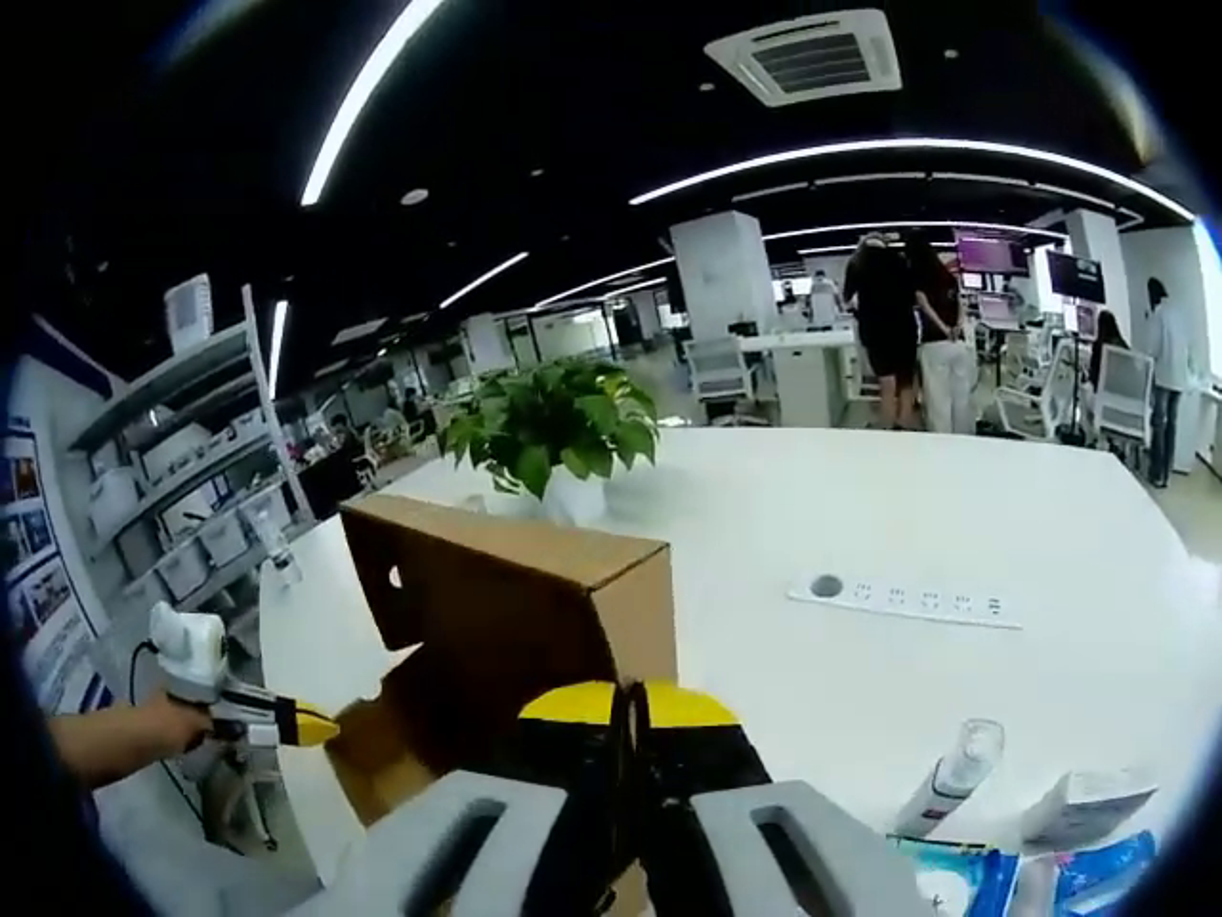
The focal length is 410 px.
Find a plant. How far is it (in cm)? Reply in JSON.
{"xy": [569, 411], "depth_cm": 61.4}
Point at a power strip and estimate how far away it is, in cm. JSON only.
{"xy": [944, 606], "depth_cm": 32.7}
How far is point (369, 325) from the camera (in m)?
4.662
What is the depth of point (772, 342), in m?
2.989
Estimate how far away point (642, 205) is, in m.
3.984
